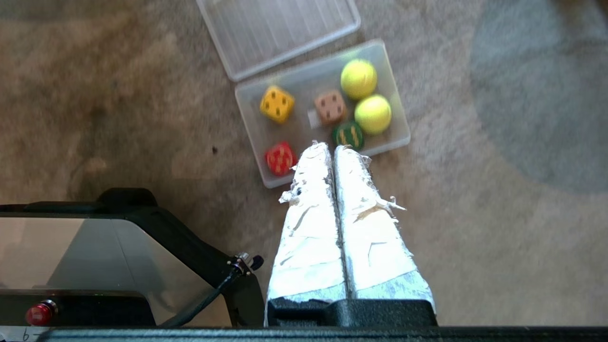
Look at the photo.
the yellow die located at (277, 100) aperture needed (mm): 57
camera depth of the yellow die located at (277, 100) (mm): 545
the green die located at (347, 134) / the yellow die located at (277, 100) distance (mm): 139
camera depth of the green die located at (347, 134) (mm): 550
